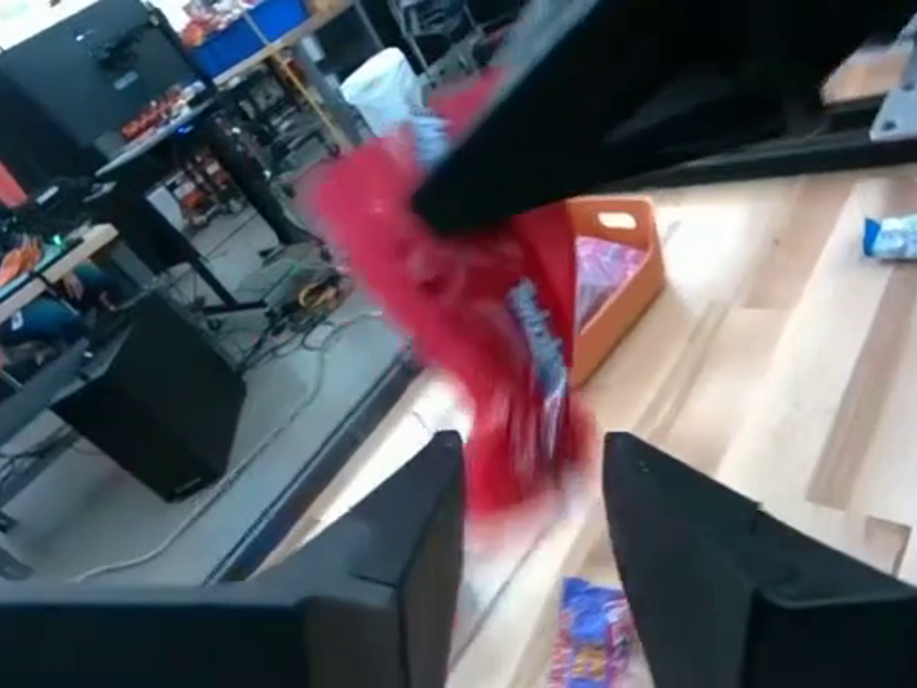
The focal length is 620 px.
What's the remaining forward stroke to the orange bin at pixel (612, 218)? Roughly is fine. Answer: 39 cm
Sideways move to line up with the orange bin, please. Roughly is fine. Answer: Right by 9 cm
